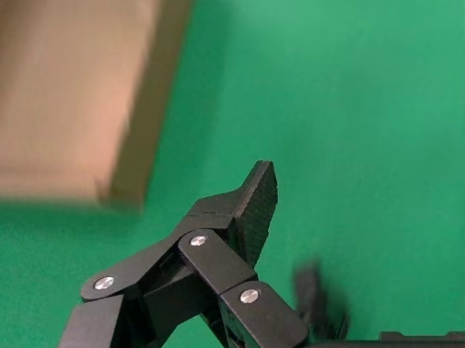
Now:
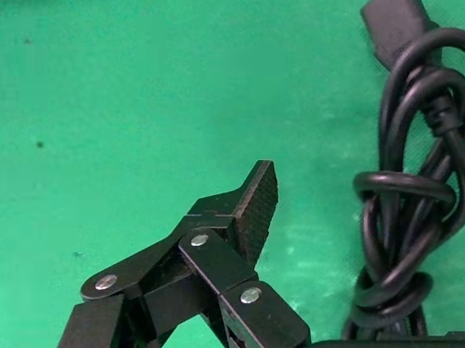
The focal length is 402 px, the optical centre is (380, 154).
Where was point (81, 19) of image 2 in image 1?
[148, 236]
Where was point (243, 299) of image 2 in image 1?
on the gripper
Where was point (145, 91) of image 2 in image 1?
hidden
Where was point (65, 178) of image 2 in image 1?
hidden
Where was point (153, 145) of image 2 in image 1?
hidden
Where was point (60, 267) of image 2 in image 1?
out of view
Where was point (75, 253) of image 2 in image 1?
out of view
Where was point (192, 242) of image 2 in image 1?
on the gripper
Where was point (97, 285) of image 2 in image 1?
on the gripper
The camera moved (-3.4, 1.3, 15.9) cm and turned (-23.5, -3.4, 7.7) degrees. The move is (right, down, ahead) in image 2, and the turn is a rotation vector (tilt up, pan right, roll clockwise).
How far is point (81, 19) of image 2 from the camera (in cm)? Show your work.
Same point in image 1: (148, 236)
Lens distortion: small
With the camera's turn undone = (148, 236) rotated by (23.5, 3.4, -7.7) degrees = (183, 97)
Shift in x = 183 - 81 = 102 px
Pixels from centre = 183 - 380 = -197 px
Depth = (focal length × move right - pixels from centre × move ahead) / shift = (402 × (-3.4) - (-197) × 15.9) / 102 = (-1366.8 - (-3132.3)) / 102 = 1765.5 / 102 = 17.3 cm
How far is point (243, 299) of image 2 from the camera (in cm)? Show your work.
Same point in image 1: it moves with the camera, so can't triangulate
Depth by eye ≈ 8.6 cm
